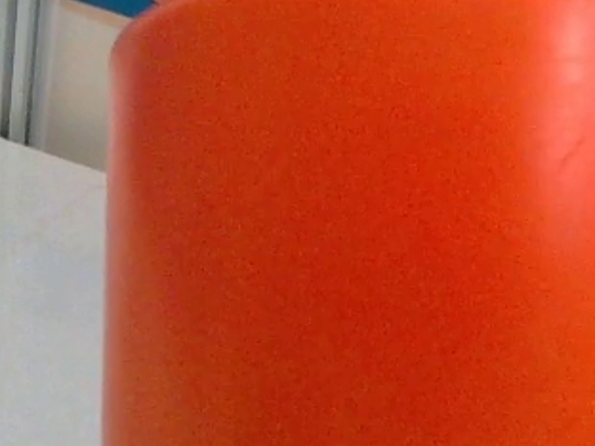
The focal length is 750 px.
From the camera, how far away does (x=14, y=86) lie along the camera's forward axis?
72.7 centimetres

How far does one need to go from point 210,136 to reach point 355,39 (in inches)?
0.49

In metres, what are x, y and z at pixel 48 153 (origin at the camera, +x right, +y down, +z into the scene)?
(-0.239, -0.068, 0.767)

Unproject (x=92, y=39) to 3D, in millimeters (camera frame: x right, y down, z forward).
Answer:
(-185, -168, 714)

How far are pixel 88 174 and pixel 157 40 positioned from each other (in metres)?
0.654

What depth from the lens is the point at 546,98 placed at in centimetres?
4.8

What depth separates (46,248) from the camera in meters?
0.568

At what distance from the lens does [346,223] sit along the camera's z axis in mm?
50

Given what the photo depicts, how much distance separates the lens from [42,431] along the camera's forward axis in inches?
16.17

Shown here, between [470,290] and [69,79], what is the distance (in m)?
0.733

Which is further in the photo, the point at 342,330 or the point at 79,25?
the point at 79,25

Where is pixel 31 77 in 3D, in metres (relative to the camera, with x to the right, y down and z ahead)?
(-0.242, -0.134, 0.727)

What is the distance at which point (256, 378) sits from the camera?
0.052 m

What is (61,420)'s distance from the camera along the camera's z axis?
16.55 inches

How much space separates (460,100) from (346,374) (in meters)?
0.020

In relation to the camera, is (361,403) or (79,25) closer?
(361,403)

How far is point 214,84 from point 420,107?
0.015 metres

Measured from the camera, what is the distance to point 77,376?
45.3 centimetres

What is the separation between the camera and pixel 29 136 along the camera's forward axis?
755mm

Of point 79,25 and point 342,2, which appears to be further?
point 79,25
